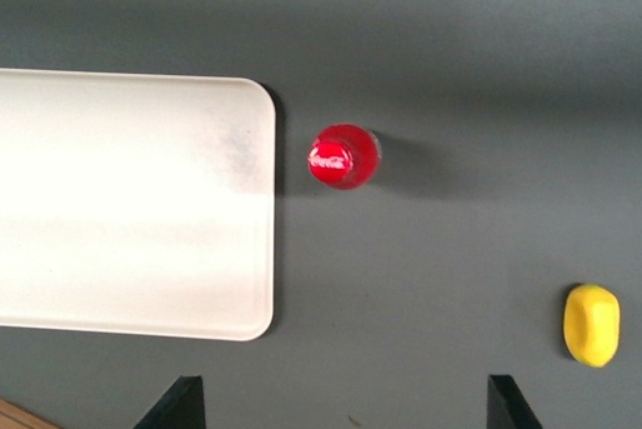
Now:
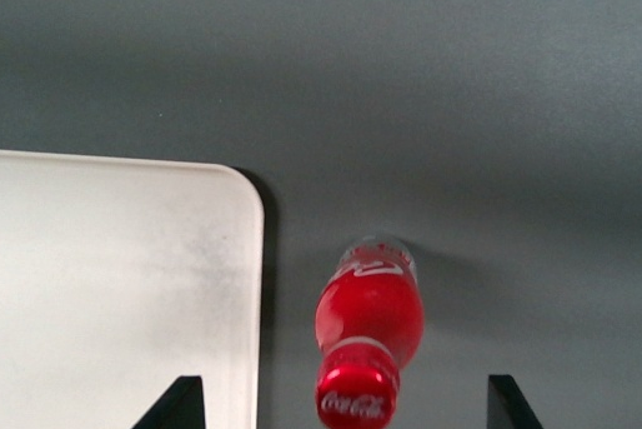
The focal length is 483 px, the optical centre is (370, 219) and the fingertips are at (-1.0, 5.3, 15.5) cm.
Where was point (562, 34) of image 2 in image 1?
out of view
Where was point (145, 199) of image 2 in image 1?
[192, 106]
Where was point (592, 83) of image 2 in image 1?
[501, 14]
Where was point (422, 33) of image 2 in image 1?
out of view
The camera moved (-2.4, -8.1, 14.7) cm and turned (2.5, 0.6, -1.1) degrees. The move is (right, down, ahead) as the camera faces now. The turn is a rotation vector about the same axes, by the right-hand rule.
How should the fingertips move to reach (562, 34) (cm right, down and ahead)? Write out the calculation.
Same point in image 1: out of view, so can't triangulate
Estimated depth ≈ 31.1 cm
Right of the camera ≈ 12.5 cm
Down from the camera ≈ -12.0 cm
From the fingertips = (right, down, depth) - fingertips = (12.5, -12.0, 31.1) - (-1.0, 5.3, 15.5) = (13.5, -17.3, 15.6) cm
Would closing now pinch that exact spot? no
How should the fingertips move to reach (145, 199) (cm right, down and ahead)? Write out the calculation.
Same point in image 1: (192, 106)
Lens distortion: small
Without the rotation = (192, 106) rotated by (-2.5, -0.6, 1.1) degrees = (190, 124)
Parallax in y = 124 - 199 = -75 px
Pixels from centre = 124 - 219 = -95 px
Depth = (focal length · move down - pixels from centre · move ahead) / parallax = (483 · (-8.1) - (-95) · 14.7) / (-75) = (-3912.3 - (-1396.5)) / (-75) = -2515.8 / (-75) = 33.5 cm
Right of the camera = (x - centre x) · depth / focal length = (145 - 370) · 33.5 / 483 = -15.6 cm
Down from the camera = (y - centre y) · depth / focal length = (199 - 219) · 33.5 / 483 = -1.4 cm
From the fingertips = (right, down, depth) - fingertips = (-15.6, -1.4, 33.5) - (-1.0, 5.3, 15.5) = (-14.6, -6.7, 18.0) cm
Would closing now pinch that exact spot? no
